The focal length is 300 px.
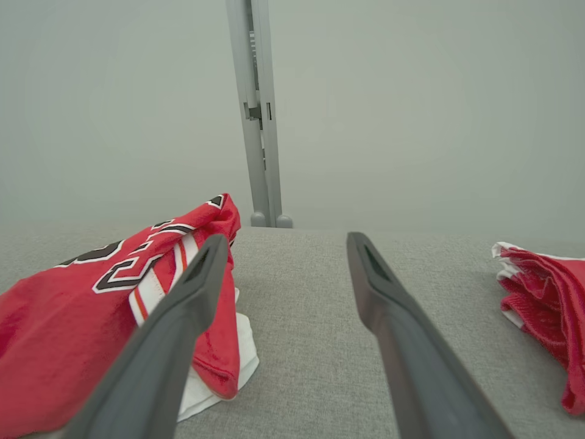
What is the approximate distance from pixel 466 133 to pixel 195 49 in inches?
22.12

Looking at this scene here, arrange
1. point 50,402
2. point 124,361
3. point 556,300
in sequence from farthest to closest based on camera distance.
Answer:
point 556,300, point 50,402, point 124,361

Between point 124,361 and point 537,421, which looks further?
point 537,421

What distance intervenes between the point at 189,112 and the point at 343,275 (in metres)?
0.546

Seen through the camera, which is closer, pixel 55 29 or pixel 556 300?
pixel 556 300

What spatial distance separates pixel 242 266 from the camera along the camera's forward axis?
1.102 ft

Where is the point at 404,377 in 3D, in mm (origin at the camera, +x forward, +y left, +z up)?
(66, -24, -34)

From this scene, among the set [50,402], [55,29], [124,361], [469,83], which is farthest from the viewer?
[55,29]

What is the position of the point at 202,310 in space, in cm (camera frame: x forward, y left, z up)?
(8.2, 2.5, -2.5)

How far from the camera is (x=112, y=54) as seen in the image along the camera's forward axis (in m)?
0.632

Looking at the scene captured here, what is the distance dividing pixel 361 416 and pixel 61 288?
0.224 metres

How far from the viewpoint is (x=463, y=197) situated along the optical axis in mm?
639

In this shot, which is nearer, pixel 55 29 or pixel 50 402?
pixel 50 402

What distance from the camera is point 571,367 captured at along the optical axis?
186 millimetres

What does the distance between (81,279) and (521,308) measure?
336 millimetres

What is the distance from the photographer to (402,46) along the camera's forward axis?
0.532 metres

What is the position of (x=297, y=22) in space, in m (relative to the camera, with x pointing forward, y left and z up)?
(0.543, -0.010, 0.359)

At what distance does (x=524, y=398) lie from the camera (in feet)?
0.649

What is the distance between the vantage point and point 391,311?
7.8cm

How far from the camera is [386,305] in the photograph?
0.262 ft

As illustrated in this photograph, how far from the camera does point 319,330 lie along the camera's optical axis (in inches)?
9.88

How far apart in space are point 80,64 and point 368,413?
2.822ft

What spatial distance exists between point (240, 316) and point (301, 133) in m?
0.472
